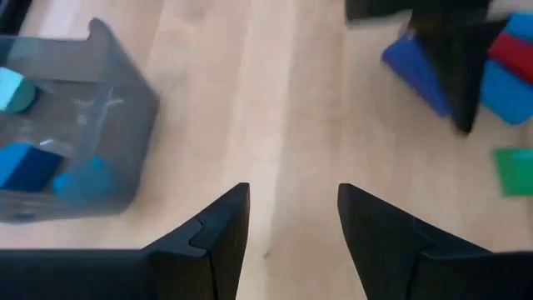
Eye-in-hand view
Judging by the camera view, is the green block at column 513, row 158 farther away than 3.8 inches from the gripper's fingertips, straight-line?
yes
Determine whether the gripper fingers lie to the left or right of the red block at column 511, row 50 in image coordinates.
left
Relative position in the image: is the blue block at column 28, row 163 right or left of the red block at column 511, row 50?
left
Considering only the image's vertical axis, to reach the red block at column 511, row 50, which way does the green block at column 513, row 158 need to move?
up
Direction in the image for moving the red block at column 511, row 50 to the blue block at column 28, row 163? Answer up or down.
down
